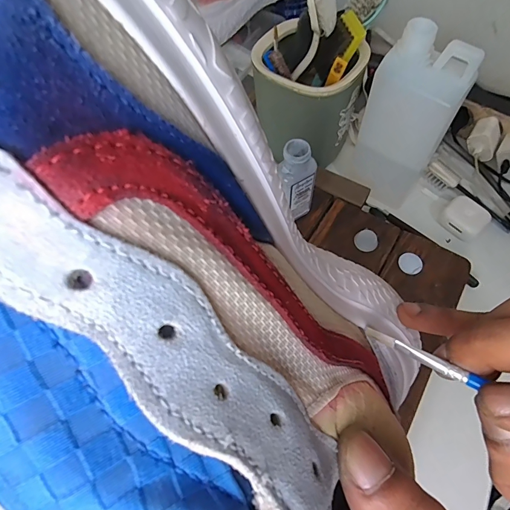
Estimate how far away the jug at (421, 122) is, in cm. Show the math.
Edge pixels: (460, 40), (373, 196)
Real size ≈ 20.5 cm
Size in the image = √((460 − 373)² + (196 − 40)²) = 179 px
Focal length ≈ 350 px
Distance = focal length × real size ÷ size in the image = 350 × 20.5 ÷ 179 = 40.1 cm
